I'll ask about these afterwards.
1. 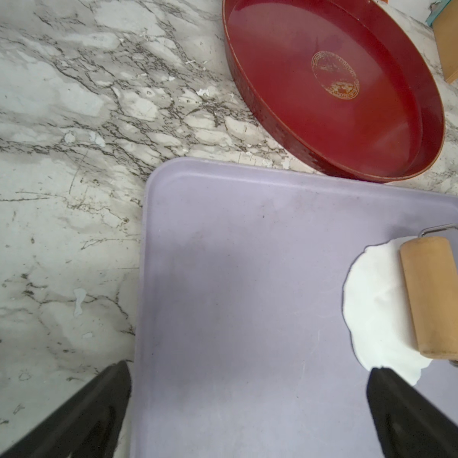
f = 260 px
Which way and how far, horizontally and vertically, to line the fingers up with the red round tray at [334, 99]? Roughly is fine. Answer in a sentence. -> The in-plane displacement between the gripper axis and the red round tray at [334, 99] amounts to 10 cm right and 8 cm up.
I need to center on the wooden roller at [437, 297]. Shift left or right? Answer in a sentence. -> With the gripper as reference, the wooden roller at [437, 297] sits to the right.
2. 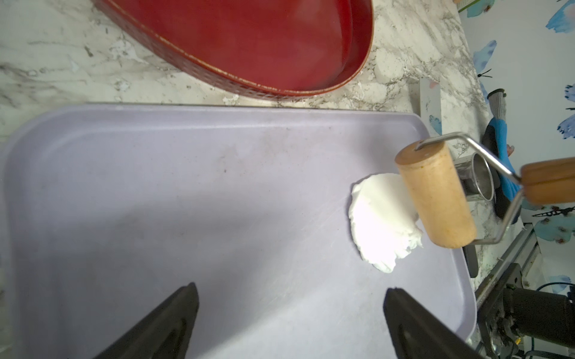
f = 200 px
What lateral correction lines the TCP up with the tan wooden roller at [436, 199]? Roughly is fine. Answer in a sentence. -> The side-to-side move that centers the gripper on the tan wooden roller at [436, 199] is 12 cm right.
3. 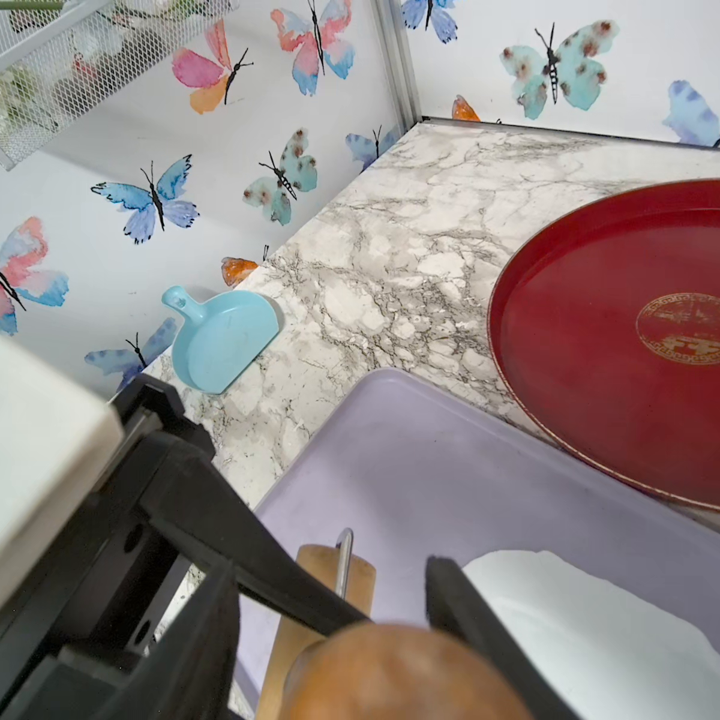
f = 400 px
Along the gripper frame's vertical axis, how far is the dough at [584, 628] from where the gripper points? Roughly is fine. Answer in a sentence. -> In the gripper frame, the vertical correction needed to align with the dough at [584, 628] is 16 cm down.
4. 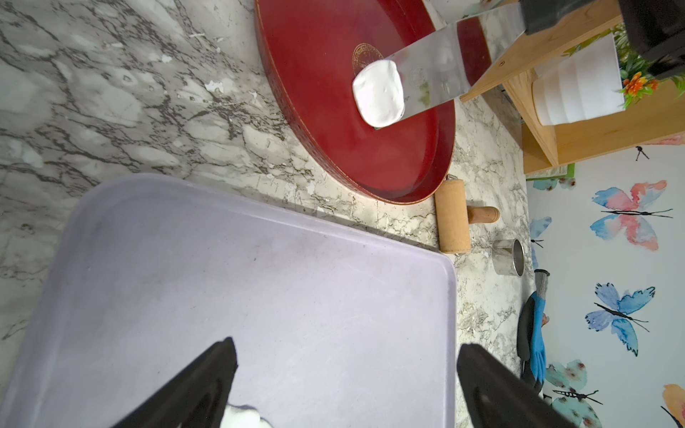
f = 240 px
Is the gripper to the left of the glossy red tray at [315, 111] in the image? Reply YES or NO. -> NO
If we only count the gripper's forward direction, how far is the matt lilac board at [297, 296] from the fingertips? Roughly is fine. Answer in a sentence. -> Along the gripper's pointing direction, the matt lilac board at [297, 296] lies ahead of the fingertips by 9 cm.
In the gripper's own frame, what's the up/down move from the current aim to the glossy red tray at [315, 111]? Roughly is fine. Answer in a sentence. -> Viewed through the wrist-mounted camera, the glossy red tray at [315, 111] is displaced vertically from the gripper's boresight by 7 cm up.
